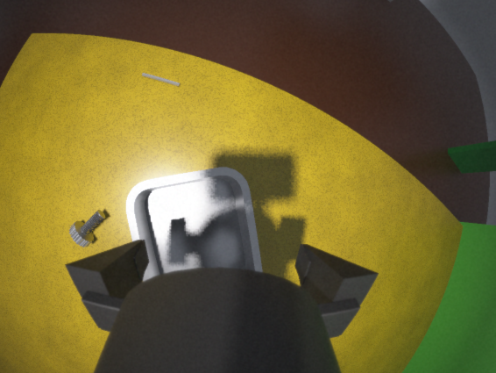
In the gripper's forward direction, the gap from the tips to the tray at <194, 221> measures 10.1 centimeters.
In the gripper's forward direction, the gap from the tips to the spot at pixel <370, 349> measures 4.0 centimeters.
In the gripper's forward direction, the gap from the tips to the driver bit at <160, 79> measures 15.7 centimeters.
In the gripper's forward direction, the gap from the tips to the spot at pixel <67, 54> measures 16.6 centimeters.
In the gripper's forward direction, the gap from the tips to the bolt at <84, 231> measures 6.7 centimeters.
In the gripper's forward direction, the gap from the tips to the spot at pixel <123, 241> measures 8.4 centimeters.
